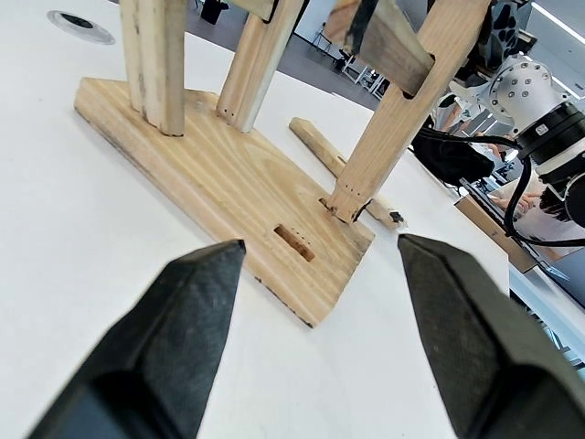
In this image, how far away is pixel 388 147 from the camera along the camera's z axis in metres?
0.241

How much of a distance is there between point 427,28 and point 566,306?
2.915ft

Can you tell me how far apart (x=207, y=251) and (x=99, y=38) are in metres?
0.353

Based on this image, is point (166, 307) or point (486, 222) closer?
point (166, 307)

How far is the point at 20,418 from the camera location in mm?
99

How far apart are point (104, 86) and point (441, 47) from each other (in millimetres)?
250

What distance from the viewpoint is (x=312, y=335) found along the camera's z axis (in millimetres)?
192

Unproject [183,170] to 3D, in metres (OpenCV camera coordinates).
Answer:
(-0.087, -0.044, 0.193)

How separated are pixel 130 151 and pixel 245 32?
140mm

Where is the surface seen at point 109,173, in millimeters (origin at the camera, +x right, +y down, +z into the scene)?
(-135, -41, 189)

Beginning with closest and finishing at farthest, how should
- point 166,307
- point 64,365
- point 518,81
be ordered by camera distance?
point 166,307 → point 64,365 → point 518,81

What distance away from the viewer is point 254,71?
0.812 ft

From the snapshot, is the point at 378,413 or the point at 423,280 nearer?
the point at 423,280

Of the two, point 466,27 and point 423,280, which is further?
point 466,27

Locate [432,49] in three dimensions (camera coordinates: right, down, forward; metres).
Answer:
(0.094, -0.139, 0.209)

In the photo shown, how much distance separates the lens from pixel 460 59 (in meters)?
0.205

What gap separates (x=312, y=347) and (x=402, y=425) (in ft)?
0.259

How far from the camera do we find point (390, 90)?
0.228 meters

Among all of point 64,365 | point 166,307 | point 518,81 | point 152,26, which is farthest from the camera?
point 518,81

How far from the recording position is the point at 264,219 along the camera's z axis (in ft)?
0.687

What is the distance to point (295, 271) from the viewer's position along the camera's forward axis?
0.192 m

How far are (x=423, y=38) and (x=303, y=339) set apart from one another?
0.239 metres

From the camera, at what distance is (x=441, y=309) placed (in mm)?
69
